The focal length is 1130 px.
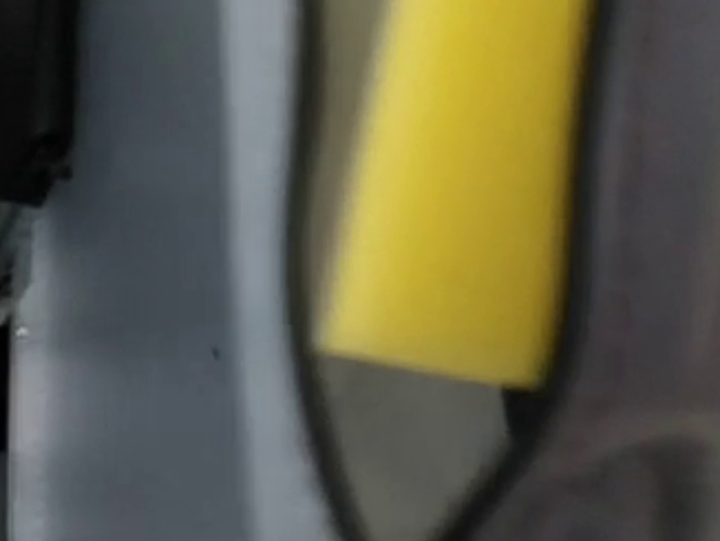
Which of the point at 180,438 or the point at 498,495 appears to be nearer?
the point at 498,495

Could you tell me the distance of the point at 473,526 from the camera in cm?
9.4

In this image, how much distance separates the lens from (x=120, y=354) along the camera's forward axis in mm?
525

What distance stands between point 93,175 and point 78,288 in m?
0.06

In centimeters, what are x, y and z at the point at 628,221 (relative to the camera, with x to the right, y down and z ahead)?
(2.1, -0.4, 8.7)

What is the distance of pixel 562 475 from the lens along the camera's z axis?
9.2 centimetres

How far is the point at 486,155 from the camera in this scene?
3.38 inches

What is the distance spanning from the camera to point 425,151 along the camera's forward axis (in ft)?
0.28

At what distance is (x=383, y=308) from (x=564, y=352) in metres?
0.01

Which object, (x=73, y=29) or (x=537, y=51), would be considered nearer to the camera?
(x=537, y=51)

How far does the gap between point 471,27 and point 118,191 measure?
0.50 metres

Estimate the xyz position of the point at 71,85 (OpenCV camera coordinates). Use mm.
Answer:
(-178, -115, 687)

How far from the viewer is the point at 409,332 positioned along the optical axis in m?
0.09

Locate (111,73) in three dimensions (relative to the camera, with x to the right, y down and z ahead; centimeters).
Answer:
(-13.7, -10.8, 61.5)

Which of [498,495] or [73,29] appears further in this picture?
[73,29]

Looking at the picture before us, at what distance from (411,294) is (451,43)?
20mm

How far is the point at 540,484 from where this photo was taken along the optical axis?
92 millimetres

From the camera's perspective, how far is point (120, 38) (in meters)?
0.61

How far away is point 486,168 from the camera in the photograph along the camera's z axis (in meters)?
0.09

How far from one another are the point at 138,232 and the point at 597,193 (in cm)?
45.5

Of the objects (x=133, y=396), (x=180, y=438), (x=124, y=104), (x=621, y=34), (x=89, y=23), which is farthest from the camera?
(x=89, y=23)

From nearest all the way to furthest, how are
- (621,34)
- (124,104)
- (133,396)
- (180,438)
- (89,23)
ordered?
(621,34), (180,438), (133,396), (124,104), (89,23)

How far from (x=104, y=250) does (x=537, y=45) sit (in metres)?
0.51
